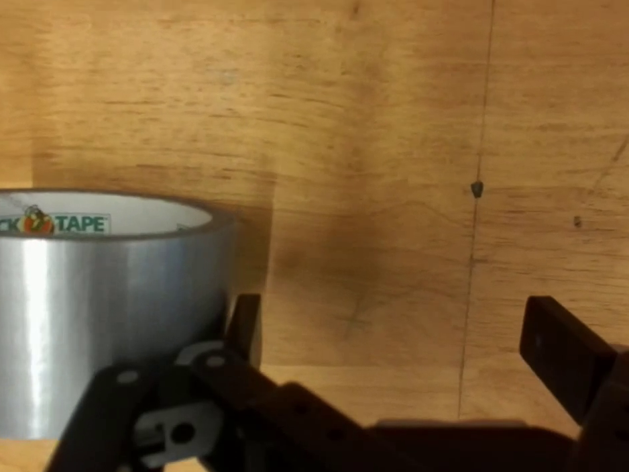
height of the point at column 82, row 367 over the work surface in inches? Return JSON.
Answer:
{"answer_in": 3.2}
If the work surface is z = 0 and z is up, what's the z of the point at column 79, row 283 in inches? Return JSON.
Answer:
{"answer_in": 3.1}
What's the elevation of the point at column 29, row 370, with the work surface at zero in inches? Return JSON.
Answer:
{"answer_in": 3.3}
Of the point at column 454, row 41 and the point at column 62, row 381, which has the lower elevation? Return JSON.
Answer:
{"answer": "point at column 454, row 41"}
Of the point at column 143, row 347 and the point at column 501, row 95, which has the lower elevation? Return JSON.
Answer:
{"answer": "point at column 501, row 95"}
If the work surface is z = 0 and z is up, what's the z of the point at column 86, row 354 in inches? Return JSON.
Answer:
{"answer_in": 3.1}
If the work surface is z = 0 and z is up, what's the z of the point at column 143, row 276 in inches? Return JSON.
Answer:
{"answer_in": 2.9}
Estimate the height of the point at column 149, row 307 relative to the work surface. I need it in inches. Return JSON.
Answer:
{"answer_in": 2.8}
